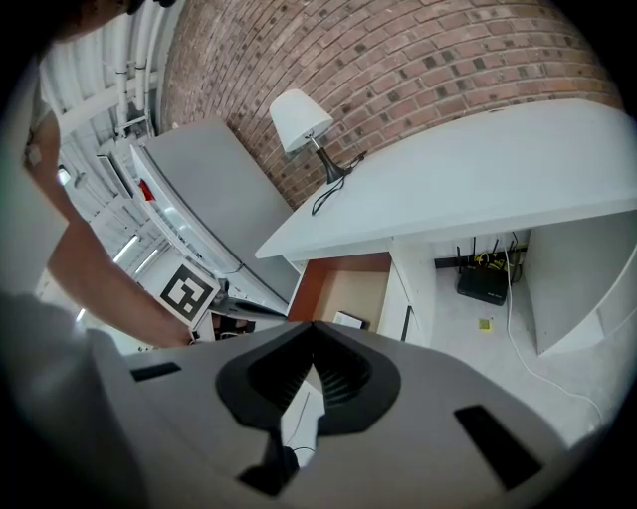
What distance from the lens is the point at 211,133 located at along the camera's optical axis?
25.17 inches

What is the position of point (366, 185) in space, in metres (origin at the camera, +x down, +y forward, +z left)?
(-0.142, 0.295, -0.106)

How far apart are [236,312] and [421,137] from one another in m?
0.67

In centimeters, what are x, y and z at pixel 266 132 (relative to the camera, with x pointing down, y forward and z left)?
(-70.6, 72.6, 29.6)

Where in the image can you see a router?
(485,284)

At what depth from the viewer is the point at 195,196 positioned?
0.59 meters

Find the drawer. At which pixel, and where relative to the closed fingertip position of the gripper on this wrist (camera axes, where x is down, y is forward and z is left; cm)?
[349, 282], offset (4.3, 35.7, -11.2)

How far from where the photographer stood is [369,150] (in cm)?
58.8

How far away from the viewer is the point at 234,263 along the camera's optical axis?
69.6 centimetres

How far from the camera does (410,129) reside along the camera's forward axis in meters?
0.44

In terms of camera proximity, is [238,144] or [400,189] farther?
[238,144]

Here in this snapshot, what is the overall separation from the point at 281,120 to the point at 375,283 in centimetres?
61.1

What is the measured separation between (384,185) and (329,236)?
13.8 cm

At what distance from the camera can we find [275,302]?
2.714 feet

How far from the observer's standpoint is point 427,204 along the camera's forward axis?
0.447ft

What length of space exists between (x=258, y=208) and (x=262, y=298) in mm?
543

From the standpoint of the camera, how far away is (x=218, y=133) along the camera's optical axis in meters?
0.67

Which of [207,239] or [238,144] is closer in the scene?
[207,239]

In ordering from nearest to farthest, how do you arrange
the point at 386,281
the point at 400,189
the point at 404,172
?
the point at 400,189
the point at 404,172
the point at 386,281
